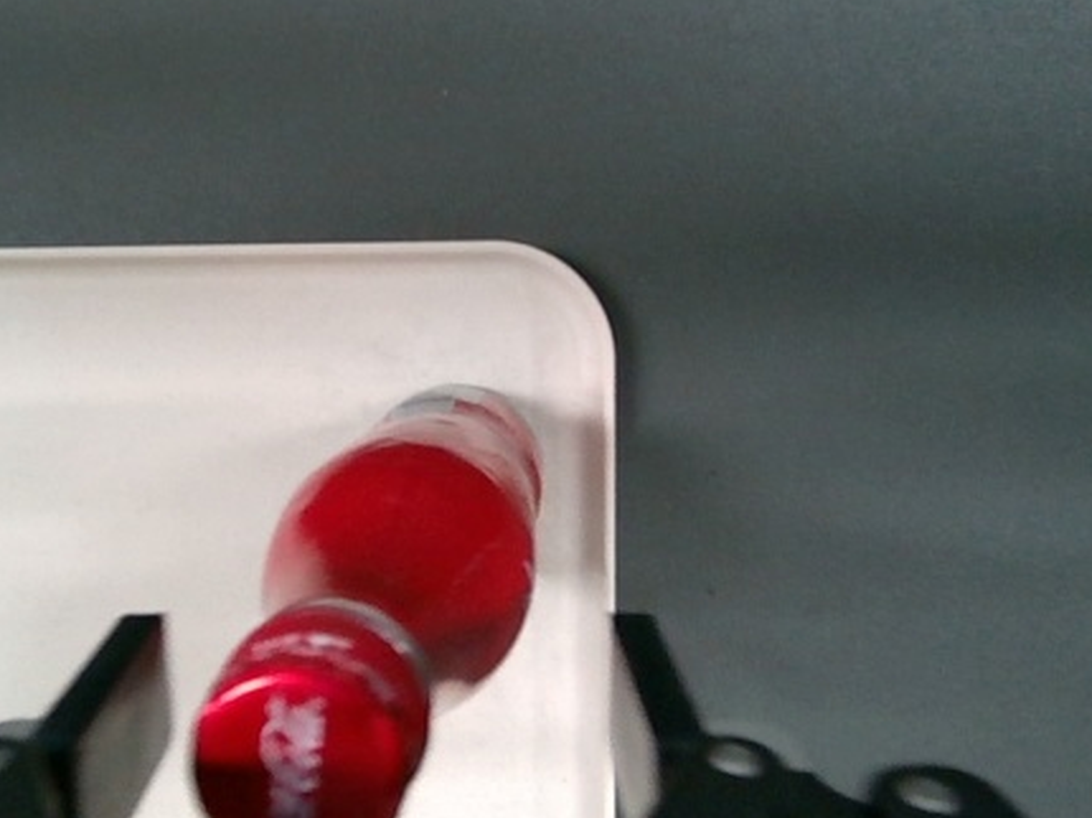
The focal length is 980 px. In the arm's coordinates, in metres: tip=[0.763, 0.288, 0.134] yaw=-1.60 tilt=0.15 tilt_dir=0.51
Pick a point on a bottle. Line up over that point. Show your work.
Bottle: at (407, 560)
Where the gripper would land: (374, 652)
Offset right in the picture ~ 0.006 m
Offset up in the picture ~ 0.015 m
Picture right, in the arm's axes = (cos(yaw), sin(yaw)) = (cos(-1.60), sin(-1.60)) = (-0.029, -1.000)
Picture up, in the arm's axes = (-sin(yaw), cos(yaw)) = (1.000, -0.029)
Move = offset right * picture right + offset up * picture up = 0.006 * (-0.029, -1.000) + 0.015 * (1.000, -0.029) = (0.015, -0.006) m
Target = tip + move = (0.763, 0.288) + (0.015, -0.006) = (0.778, 0.282) m
Length of the move = sqrt(0.015**2 + (-0.006)**2) = 0.016 m
Already lined up (within 0.02 m)? 0.016 < 0.02, so yes
